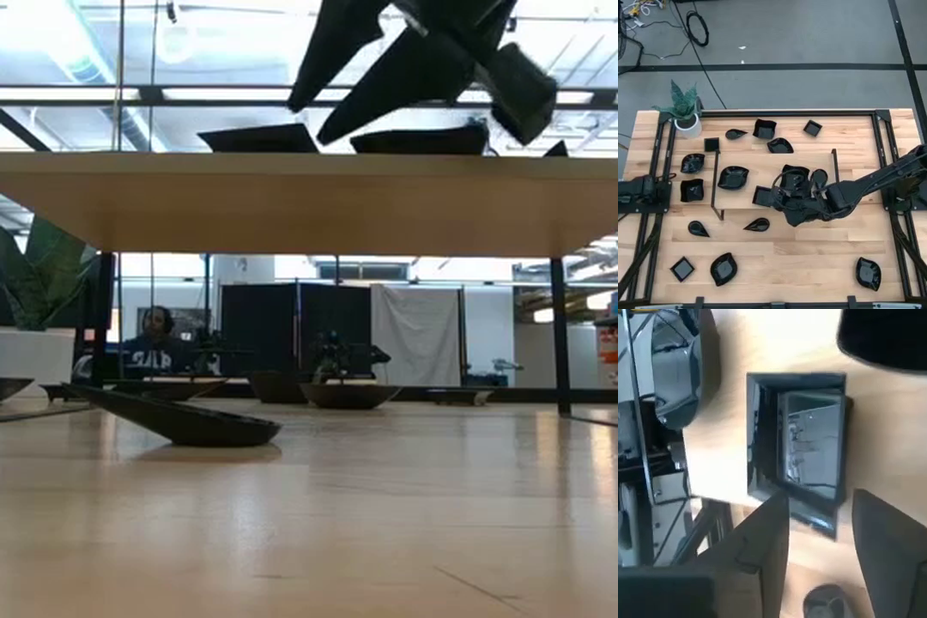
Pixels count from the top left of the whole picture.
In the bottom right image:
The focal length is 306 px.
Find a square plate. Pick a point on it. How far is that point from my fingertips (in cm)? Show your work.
Where the fingertips would meet: pixel (823, 503), depth ~ 10.9 cm
Square plate: pixel (798, 448), depth ~ 14.1 cm
Forward = object depth - fingertip depth = 14.1 - 10.9 = 3.2 cm
Right of the fingertips ~ -0.8 cm
Down from the fingertips ~ -1.9 cm
Straight-line distance = sqrt(forward**2 + right**2 + down**2) = sqrt(3.2**2 + (-0.8)**2 + (-1.9)**2) = 3.8 cm
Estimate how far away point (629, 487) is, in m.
0.835
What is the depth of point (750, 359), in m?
0.167
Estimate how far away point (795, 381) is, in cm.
12.9
